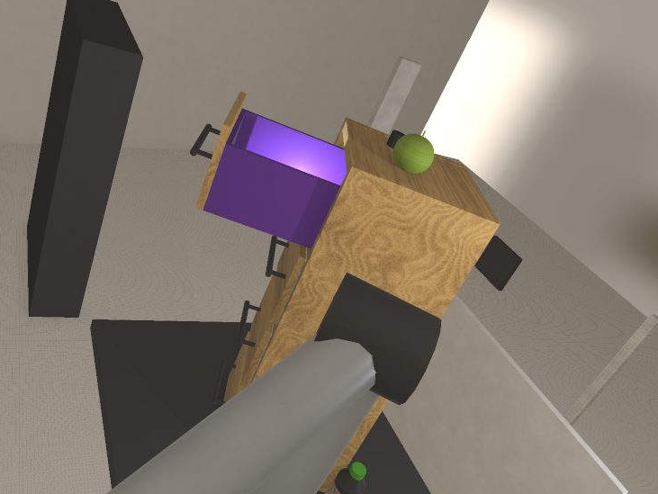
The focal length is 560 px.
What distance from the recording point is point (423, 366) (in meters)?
0.527

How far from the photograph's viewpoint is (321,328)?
53.1 centimetres

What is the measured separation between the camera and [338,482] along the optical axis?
3.499ft

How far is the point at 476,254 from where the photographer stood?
0.866 m

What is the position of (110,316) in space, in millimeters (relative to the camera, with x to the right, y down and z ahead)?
(-934, 296, 2377)

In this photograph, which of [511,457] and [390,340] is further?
[511,457]

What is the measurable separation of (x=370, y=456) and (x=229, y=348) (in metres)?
0.422

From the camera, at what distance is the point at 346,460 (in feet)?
3.587

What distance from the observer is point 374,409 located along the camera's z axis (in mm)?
1028

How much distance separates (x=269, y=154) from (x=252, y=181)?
0.183 metres

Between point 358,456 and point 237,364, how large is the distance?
34.8 cm

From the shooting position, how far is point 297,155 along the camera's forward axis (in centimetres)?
100.4

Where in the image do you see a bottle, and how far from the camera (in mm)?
[345, 488], 1056 mm

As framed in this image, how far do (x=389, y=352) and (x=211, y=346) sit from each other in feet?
2.998

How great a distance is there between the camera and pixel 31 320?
7.171 ft

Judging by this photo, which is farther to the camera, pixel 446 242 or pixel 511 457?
pixel 511 457

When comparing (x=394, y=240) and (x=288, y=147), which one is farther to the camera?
(x=288, y=147)

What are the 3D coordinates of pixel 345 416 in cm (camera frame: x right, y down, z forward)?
(1.7, 17.9, 58.9)
